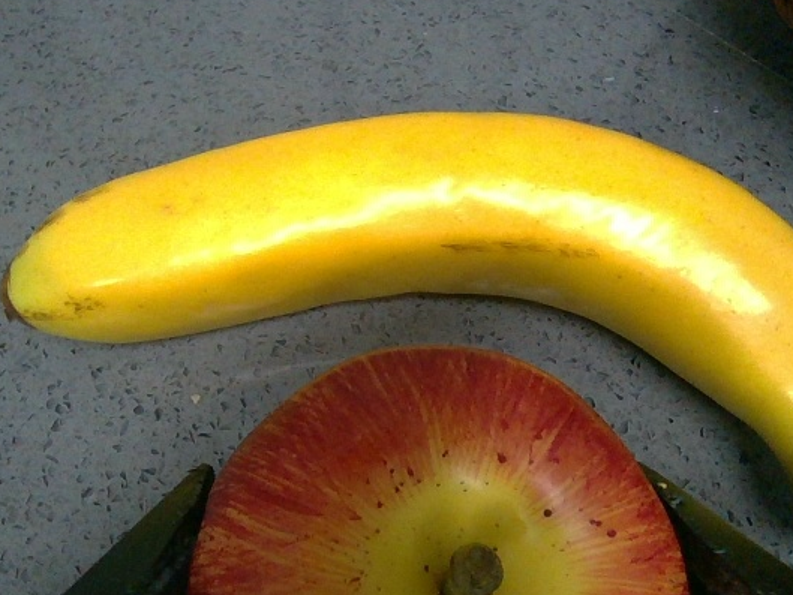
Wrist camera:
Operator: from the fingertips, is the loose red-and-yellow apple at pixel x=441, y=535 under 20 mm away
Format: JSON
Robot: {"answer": false}
